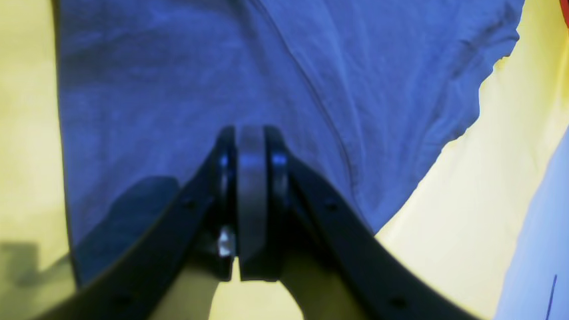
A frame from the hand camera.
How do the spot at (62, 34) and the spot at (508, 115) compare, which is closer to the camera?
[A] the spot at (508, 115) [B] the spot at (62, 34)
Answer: [B]
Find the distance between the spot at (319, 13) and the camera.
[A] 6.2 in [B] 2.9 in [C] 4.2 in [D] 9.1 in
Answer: [D]
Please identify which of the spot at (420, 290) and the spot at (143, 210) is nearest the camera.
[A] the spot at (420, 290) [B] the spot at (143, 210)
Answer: [A]
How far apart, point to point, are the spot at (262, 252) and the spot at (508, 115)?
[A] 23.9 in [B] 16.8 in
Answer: [B]
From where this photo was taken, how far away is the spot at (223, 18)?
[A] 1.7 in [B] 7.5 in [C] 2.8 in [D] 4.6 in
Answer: [B]
